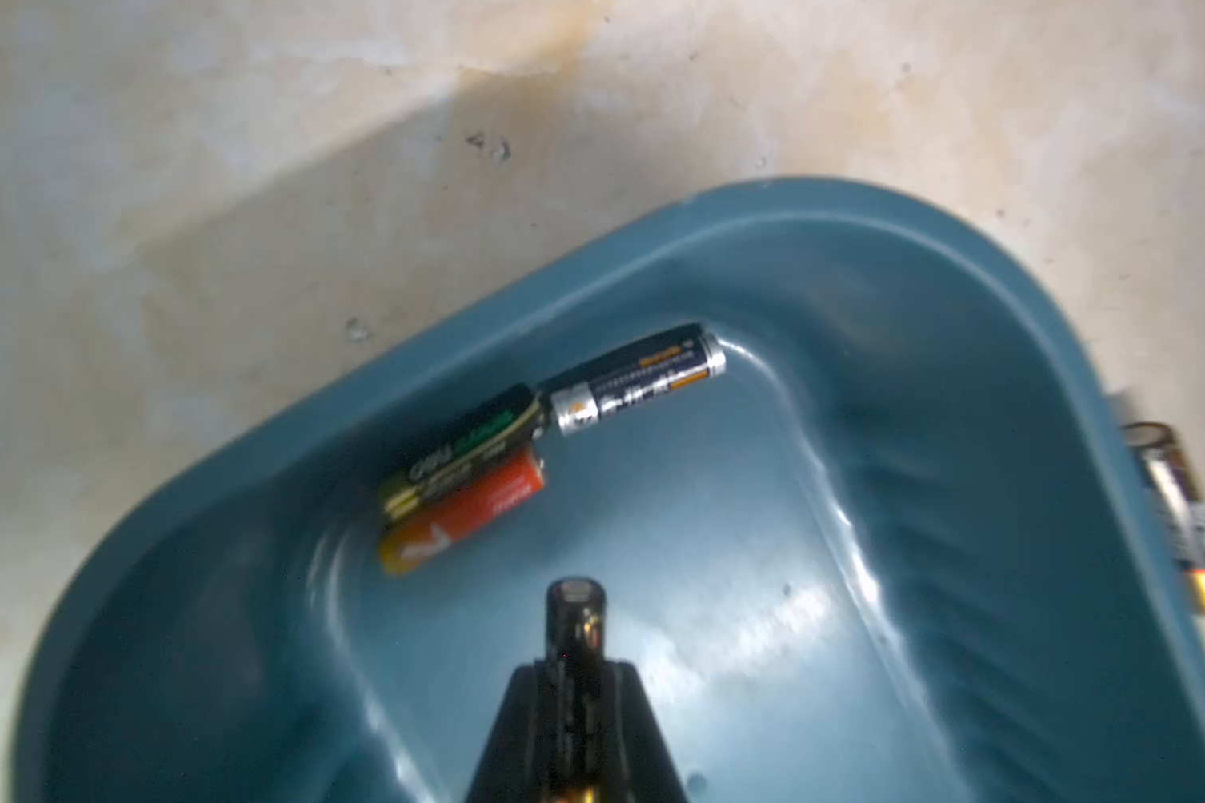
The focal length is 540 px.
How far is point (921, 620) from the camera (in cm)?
14.3
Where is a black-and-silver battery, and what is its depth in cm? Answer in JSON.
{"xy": [1154, 441], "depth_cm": 14.8}
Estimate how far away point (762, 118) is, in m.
0.139
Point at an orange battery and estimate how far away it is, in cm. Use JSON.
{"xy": [434, 528], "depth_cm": 12.7}
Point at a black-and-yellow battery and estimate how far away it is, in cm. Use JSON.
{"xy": [492, 431], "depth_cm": 12.8}
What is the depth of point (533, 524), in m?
0.137
